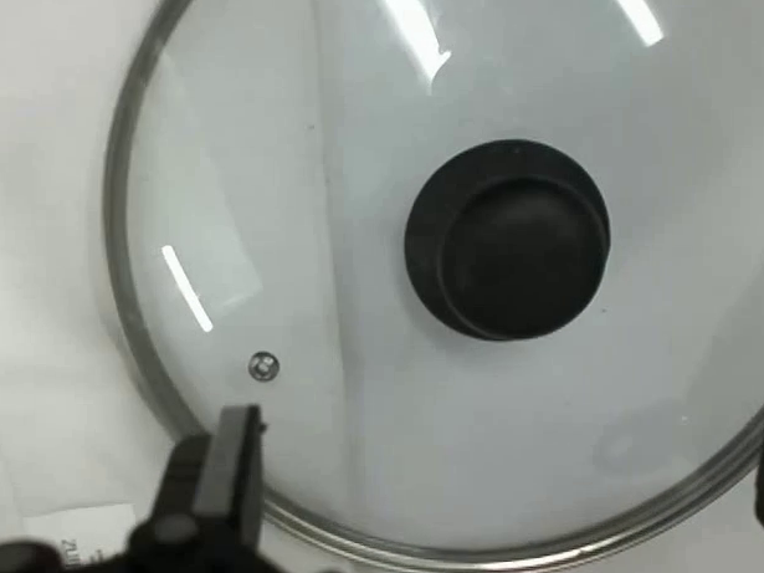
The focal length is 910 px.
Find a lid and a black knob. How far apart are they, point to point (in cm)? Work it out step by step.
Lid: pixel (497, 147), depth ≈ 25.1 cm
Black knob: pixel (508, 225), depth ≈ 23.4 cm
Difference across the image ≈ 2.4 cm
Depth difference = 25.1 − 23.4 = 1.7 cm
Straight-line distance = √(difference across the image² + depth difference²) = √(2.4² + 1.7²) = 2.9 cm
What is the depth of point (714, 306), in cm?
30.5
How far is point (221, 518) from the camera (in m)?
0.118
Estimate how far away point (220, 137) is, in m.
0.288
